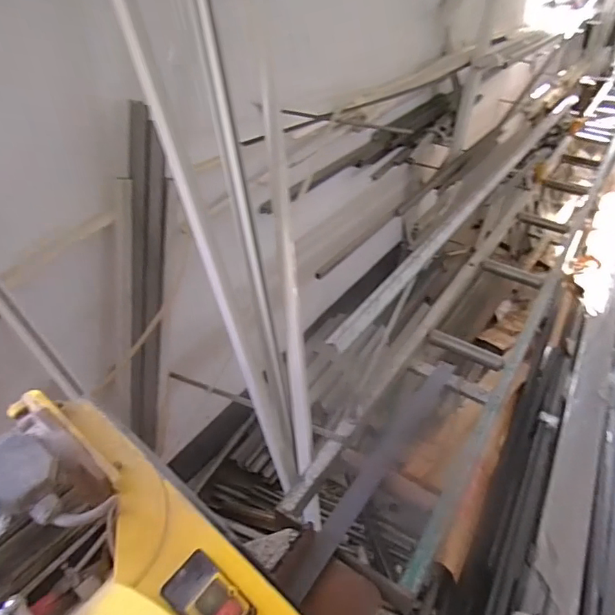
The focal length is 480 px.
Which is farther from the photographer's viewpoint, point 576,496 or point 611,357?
point 611,357

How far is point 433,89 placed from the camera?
7.418ft

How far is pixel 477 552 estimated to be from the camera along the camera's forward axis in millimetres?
1426

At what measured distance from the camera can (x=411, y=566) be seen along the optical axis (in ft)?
2.487

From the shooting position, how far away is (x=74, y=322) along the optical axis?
80.7 centimetres

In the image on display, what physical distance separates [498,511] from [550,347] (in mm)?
1030

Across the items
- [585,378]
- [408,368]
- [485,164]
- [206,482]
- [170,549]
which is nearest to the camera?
[170,549]

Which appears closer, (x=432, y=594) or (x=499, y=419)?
(x=432, y=594)

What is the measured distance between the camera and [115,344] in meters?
0.964

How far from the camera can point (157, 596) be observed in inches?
18.88

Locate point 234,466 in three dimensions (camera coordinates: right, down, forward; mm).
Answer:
(-236, 515, 1567)

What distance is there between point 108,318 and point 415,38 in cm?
174.3

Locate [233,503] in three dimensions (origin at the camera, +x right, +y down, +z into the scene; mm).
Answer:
(-232, 617, 1515)

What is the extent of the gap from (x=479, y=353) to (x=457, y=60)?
4.352ft

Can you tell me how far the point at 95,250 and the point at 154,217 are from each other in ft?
0.400

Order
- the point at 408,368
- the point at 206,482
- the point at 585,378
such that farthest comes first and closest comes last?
the point at 585,378
the point at 206,482
the point at 408,368

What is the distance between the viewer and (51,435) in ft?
1.716

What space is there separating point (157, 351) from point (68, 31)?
1.844 feet

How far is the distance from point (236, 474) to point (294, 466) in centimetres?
69.3

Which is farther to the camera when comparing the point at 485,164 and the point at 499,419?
the point at 485,164

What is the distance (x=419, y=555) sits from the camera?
30.51 inches

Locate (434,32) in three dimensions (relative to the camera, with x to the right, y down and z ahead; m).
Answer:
(0.528, -1.144, 2.009)

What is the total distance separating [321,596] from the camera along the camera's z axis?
0.690 metres
